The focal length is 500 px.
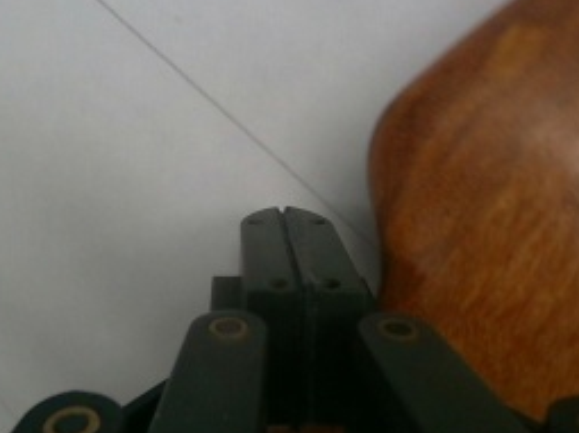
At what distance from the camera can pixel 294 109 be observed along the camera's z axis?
0.413ft

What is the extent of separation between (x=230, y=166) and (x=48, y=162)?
4.9 centimetres

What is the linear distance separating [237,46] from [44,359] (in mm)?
95

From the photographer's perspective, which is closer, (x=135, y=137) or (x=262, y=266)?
(x=262, y=266)

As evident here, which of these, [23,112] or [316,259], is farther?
[23,112]

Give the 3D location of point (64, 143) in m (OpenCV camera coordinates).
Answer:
(-0.060, -0.019, 0.126)

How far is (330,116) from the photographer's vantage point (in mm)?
125

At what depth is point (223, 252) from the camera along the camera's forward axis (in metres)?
0.121

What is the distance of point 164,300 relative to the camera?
0.120 metres

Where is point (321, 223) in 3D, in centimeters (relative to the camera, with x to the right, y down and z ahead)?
(0.7, 0.2, 10.9)

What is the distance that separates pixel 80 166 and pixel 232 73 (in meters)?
0.047

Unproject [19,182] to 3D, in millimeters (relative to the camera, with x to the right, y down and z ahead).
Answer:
(-72, -9, 125)

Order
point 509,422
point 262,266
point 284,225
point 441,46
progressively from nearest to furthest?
point 509,422
point 262,266
point 284,225
point 441,46

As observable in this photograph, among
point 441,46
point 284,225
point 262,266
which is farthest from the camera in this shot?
point 441,46

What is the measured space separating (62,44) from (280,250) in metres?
0.091

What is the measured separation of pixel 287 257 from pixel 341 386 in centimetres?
2.3

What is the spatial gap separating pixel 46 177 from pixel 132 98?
31 mm

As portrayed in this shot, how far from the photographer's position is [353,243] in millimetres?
121

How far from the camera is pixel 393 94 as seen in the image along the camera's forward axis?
12.6 cm

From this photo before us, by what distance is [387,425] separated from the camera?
0.064 metres

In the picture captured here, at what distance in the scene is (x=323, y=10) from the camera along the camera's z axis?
12.9cm

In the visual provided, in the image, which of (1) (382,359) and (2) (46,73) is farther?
(2) (46,73)

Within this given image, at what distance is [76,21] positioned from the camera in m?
0.131
